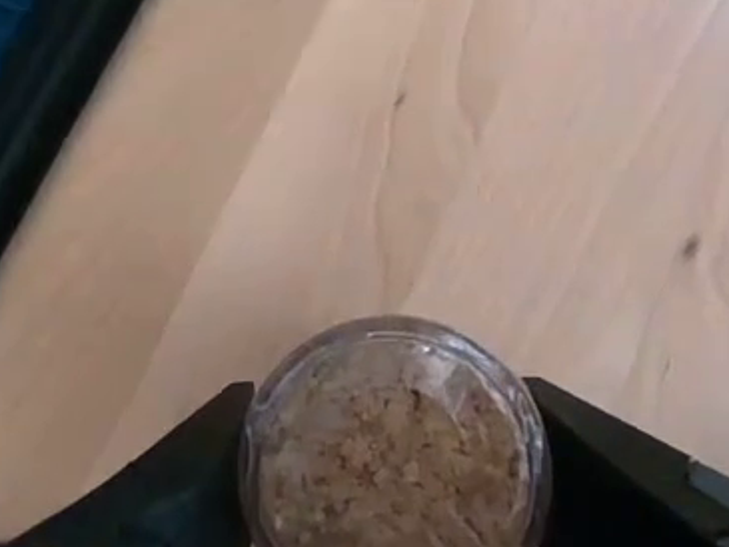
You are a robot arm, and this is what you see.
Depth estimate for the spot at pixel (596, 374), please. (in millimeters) 138 mm.
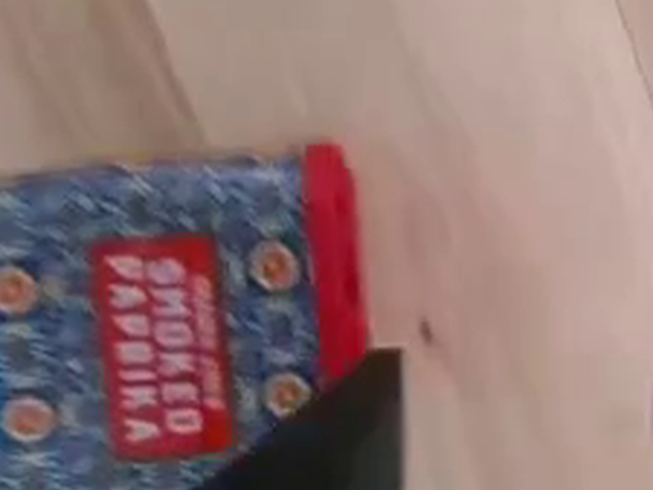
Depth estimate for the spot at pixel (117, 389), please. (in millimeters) 170 mm.
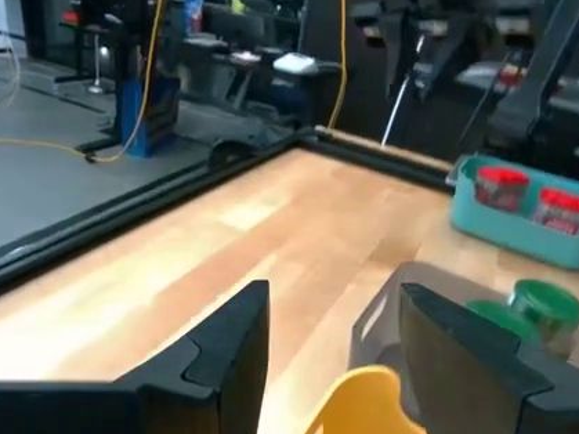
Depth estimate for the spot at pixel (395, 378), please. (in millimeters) 258 mm.
